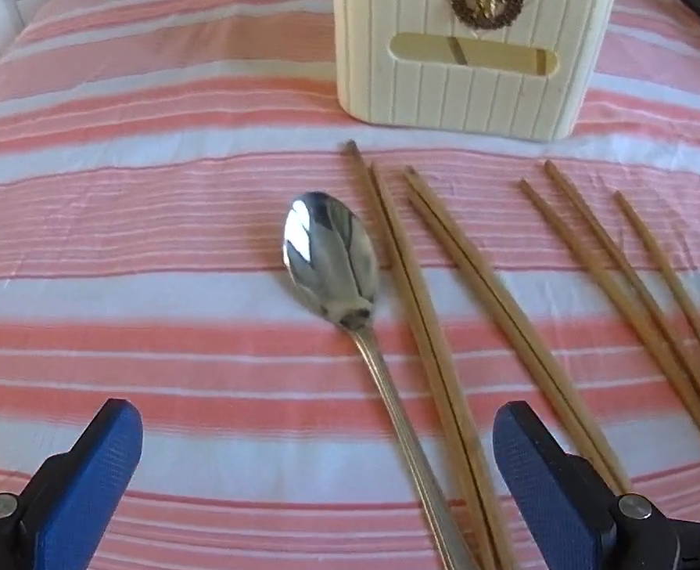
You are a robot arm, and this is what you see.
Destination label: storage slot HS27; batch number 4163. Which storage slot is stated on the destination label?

The stated storage slot is HS27.

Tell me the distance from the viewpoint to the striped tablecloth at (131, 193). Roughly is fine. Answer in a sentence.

Its depth is about 10 in.

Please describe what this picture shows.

A metal spoon and several wooden chopsticks lie on a striped cloth in front of a cream-coloured container, with two blue gripper fingers visible at the lower edge.

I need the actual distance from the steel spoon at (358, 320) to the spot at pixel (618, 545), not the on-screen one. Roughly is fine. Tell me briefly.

About 6 in apart.

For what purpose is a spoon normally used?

A spoon is normally used for eating, stirring or serving food.

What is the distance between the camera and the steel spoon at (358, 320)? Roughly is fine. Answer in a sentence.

I'd estimate 8 in.

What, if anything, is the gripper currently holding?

The gripper is not holding anything.

